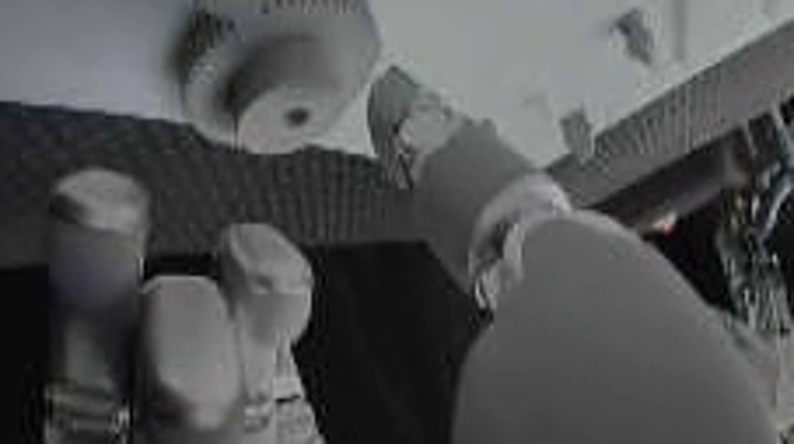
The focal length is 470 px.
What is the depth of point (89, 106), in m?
0.123
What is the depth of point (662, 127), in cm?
41.6
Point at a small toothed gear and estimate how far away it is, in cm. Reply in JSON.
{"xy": [278, 82], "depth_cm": 11.6}
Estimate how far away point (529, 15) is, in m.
0.167
